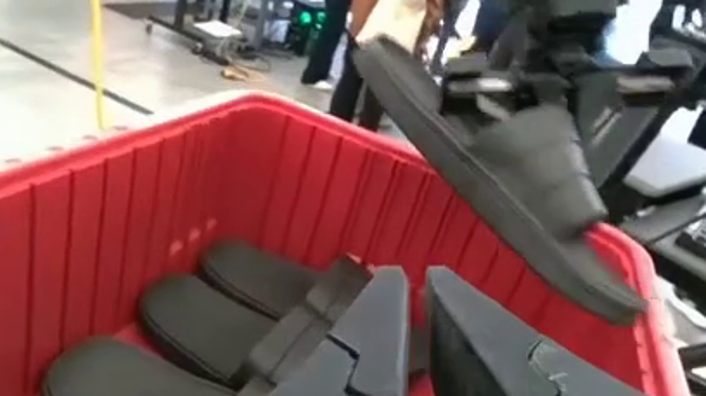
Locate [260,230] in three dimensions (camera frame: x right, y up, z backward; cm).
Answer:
(-10.6, -3.7, -64.7)

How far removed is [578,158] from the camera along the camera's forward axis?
402 mm

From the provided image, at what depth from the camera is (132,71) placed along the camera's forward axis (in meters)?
3.611

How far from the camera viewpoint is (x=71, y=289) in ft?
1.401

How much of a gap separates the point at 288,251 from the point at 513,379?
0.593 metres

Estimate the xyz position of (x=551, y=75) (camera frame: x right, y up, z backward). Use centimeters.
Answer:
(14.8, 9.2, -41.3)

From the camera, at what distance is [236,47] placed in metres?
4.468

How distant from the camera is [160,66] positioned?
151.28 inches

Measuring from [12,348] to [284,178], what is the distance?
12.13 inches

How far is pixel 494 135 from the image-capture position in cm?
43.1

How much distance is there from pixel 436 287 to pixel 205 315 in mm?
461

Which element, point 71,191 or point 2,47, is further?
point 2,47

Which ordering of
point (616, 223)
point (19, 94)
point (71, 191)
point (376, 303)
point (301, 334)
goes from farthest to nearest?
1. point (19, 94)
2. point (616, 223)
3. point (301, 334)
4. point (71, 191)
5. point (376, 303)

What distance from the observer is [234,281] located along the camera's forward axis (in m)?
0.577

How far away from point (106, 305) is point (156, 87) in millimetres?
3274

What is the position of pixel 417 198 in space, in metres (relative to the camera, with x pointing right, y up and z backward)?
(0.067, 0.000, -0.578)

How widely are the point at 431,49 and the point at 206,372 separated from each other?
103.56 inches

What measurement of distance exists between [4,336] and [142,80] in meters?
3.443

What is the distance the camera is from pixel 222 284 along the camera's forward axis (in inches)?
22.58

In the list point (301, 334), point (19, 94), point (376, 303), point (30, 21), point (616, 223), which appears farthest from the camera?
point (30, 21)

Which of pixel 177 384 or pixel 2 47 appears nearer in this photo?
pixel 177 384

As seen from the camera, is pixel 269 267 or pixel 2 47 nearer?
pixel 269 267

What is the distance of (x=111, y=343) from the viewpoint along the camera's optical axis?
46.7 cm
